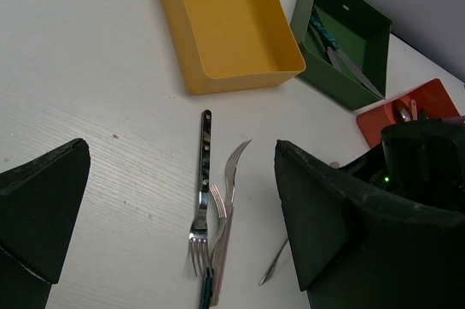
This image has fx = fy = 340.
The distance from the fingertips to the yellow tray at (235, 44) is 42 centimeters.
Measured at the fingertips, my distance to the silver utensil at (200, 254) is 30 centimeters.
